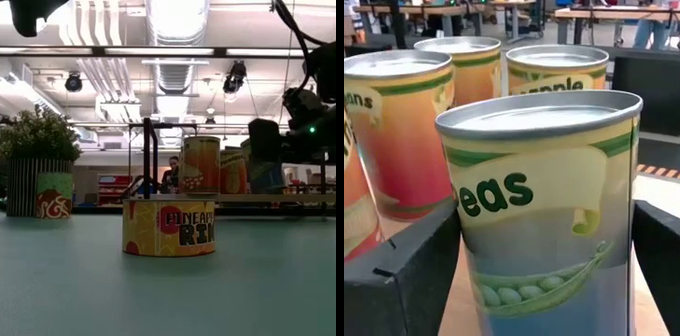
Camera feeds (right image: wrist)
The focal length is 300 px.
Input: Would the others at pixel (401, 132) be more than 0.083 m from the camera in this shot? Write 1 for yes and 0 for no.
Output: 1
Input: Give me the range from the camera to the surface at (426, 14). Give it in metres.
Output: 3.046 m
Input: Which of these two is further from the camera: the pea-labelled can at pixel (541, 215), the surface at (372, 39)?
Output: The surface at (372, 39)
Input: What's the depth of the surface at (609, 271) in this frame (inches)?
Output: 3.6 in
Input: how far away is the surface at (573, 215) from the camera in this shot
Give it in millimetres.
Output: 84 mm
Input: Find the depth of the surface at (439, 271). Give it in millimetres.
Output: 86 mm
